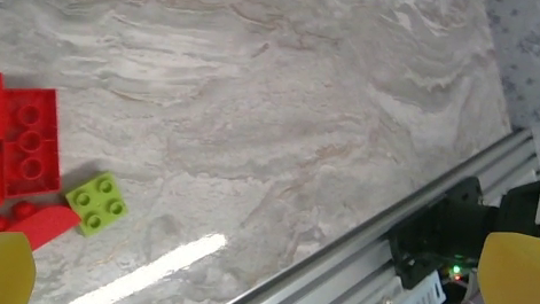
<question>is the lime green lego thinner than 0.6 inches across</question>
<answer>no</answer>
<question>Give the depth of the lime green lego relative to the camera.</question>
<answer>11.5 inches</answer>
